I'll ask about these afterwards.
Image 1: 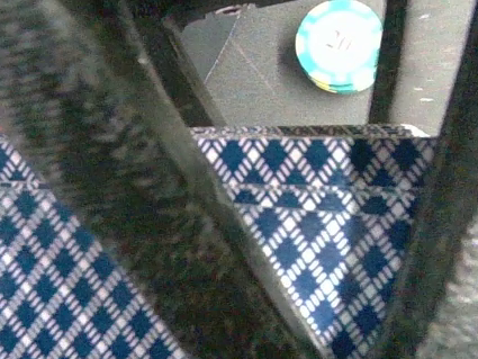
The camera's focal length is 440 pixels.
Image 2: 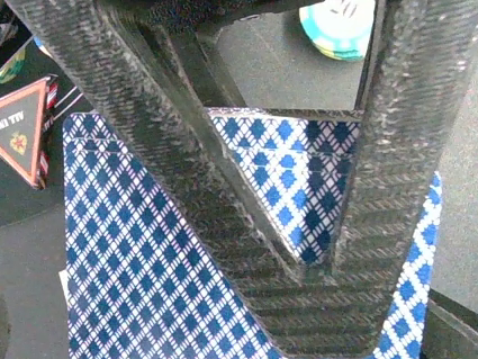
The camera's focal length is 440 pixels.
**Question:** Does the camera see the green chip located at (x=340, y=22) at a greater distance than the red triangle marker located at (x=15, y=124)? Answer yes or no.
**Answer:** No.

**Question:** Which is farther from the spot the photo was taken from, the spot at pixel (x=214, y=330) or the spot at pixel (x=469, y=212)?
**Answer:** The spot at pixel (x=469, y=212).

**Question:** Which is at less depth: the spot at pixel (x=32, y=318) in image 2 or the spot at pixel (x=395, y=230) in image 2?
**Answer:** The spot at pixel (x=395, y=230) in image 2.

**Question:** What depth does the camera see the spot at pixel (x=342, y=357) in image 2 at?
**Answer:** 7.3 cm.

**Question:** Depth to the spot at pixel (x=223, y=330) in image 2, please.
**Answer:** 7.2 cm.

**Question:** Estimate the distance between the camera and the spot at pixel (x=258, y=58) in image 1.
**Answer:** 23.1 cm.

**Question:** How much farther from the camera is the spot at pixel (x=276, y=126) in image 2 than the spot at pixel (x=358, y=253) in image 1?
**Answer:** 2.8 cm.

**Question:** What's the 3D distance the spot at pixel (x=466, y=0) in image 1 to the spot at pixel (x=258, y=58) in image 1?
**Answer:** 17.1 cm.

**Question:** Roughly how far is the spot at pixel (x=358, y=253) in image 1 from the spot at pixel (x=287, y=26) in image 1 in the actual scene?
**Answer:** 20.4 cm.

